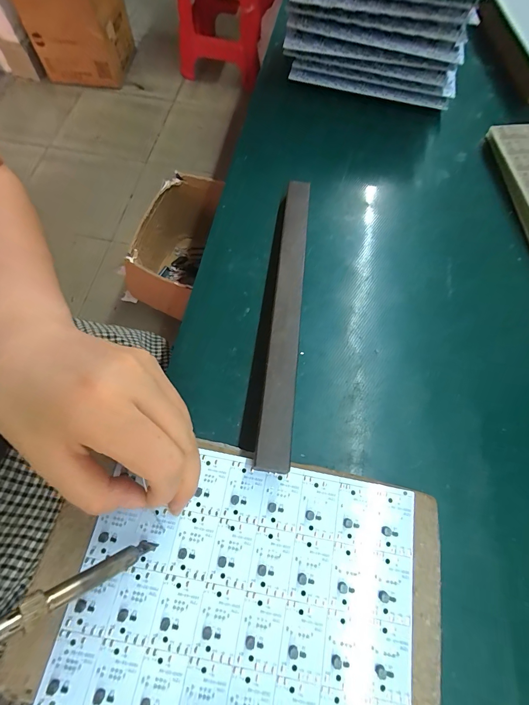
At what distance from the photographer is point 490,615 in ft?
0.609

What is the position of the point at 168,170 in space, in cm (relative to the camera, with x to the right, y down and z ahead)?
(-34.7, -65.6, 118.7)

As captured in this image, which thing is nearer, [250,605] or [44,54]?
[250,605]

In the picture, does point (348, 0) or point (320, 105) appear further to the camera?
point (320, 105)

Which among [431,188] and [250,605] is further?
[431,188]

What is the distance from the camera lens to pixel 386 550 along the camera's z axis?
0.583 ft

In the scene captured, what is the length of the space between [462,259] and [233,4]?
1.557 meters

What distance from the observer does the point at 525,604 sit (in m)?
0.187

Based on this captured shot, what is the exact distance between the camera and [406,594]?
0.558ft

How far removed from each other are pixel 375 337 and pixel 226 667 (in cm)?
21.2

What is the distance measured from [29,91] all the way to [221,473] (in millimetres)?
1787

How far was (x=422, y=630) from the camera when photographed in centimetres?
17.3

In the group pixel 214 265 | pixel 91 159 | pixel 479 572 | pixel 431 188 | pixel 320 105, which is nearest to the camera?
pixel 479 572

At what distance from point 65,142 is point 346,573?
1601 mm

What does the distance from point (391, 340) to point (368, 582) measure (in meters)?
0.157

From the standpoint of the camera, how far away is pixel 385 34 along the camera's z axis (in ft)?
1.006

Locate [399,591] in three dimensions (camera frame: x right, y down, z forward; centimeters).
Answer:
(7.0, 12.4, 17.0)

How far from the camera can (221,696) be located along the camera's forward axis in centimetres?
15.2

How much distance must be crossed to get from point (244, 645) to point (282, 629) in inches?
0.77

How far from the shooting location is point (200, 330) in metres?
0.240

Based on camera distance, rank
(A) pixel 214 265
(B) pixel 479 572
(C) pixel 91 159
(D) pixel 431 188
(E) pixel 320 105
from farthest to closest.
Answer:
1. (C) pixel 91 159
2. (E) pixel 320 105
3. (D) pixel 431 188
4. (A) pixel 214 265
5. (B) pixel 479 572

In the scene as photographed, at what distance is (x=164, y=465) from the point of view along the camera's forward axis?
0.140 meters

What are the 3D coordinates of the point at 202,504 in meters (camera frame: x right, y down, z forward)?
(-0.035, 0.084, 0.183)
